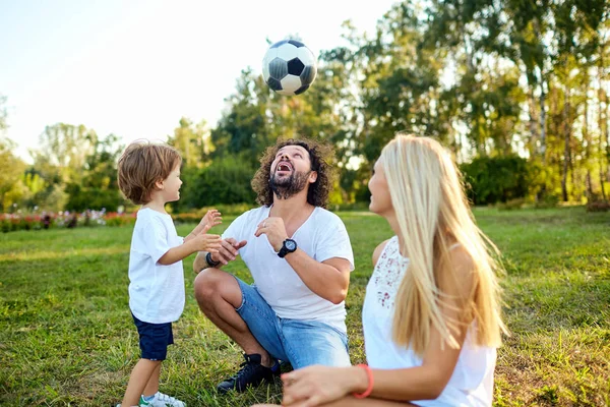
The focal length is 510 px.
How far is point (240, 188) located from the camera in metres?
22.4

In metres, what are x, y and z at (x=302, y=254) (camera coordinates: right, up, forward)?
(-0.01, -0.25, 2.44)

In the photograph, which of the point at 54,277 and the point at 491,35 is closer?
the point at 54,277

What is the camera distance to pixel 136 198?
2.67m

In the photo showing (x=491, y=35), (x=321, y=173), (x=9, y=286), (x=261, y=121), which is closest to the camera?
(x=321, y=173)

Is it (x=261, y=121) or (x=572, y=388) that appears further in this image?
(x=261, y=121)

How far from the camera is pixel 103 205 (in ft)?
93.4

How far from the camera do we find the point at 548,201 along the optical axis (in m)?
17.8

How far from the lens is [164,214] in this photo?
8.66ft

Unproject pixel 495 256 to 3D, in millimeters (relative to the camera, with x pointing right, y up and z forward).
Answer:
(2525, -707, 6742)

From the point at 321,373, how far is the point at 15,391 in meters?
2.28

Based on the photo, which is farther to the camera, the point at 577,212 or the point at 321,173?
the point at 577,212

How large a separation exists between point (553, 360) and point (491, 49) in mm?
19568

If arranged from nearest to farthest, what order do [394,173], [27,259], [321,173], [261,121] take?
[394,173]
[321,173]
[27,259]
[261,121]

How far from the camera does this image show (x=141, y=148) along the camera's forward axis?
264cm

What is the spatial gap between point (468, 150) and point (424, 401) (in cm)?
2842

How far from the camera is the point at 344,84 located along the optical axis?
3108cm

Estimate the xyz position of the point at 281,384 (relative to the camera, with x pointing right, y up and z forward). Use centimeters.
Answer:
(-13, -101, 285)

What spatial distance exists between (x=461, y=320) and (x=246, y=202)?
21.7m

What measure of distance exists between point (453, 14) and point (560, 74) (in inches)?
194

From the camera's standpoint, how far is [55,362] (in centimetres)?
328

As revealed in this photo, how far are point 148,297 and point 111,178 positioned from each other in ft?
137

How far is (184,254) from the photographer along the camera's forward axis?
2424 mm
